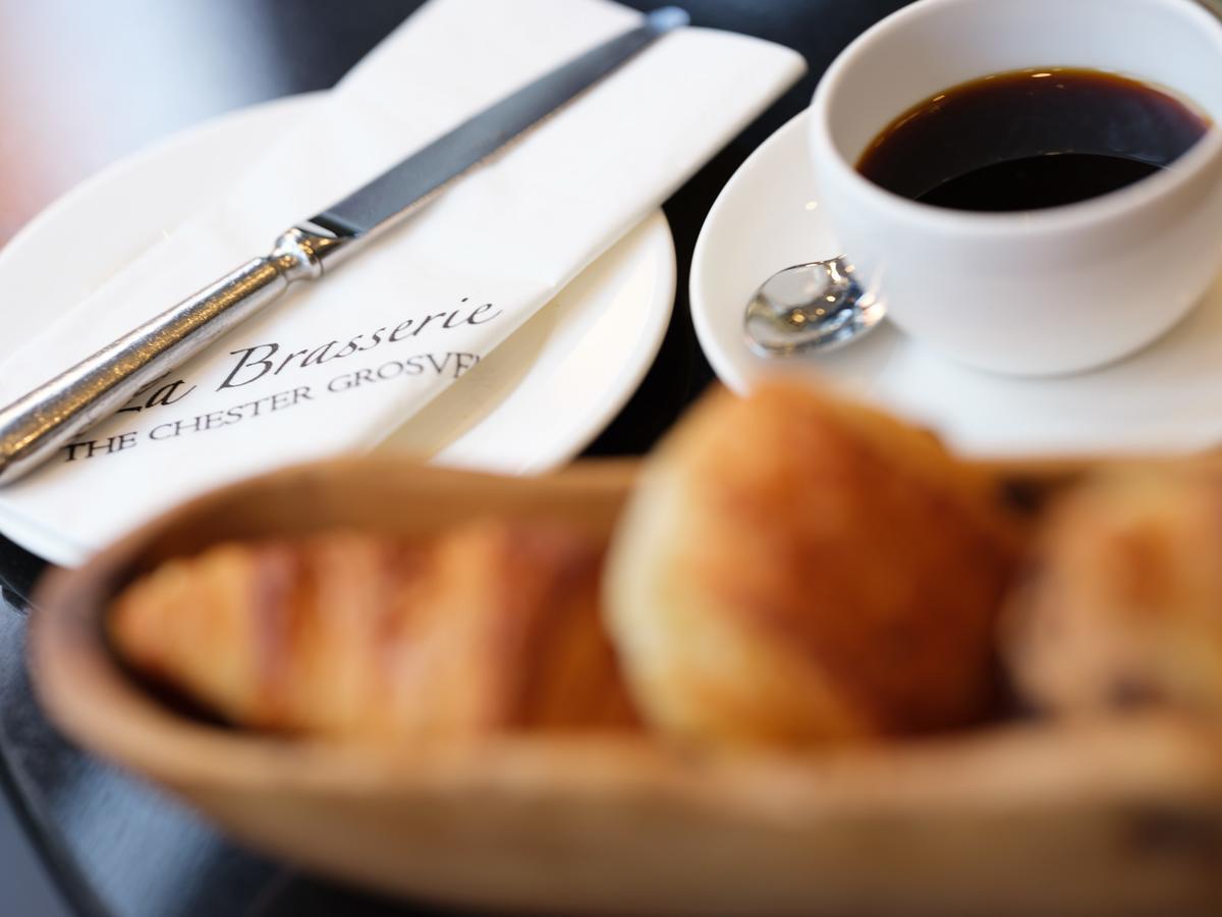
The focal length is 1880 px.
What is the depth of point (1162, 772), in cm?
27.1
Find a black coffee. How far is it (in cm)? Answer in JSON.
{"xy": [1031, 141], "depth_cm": 45.2}
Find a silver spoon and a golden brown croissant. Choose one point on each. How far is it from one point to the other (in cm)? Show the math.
Silver spoon: at (809, 310), depth ≈ 44.9 cm
Golden brown croissant: at (384, 632), depth ≈ 31.2 cm
Difference across the image ≈ 10.7 cm
Depth difference = 44.9 - 31.2 = 13.7 cm
Total distance = √(difference across the image² + depth difference²) = √(10.7² + 13.7²) = 17.4 cm
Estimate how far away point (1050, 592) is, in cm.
29.5
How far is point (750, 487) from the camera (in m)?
0.298
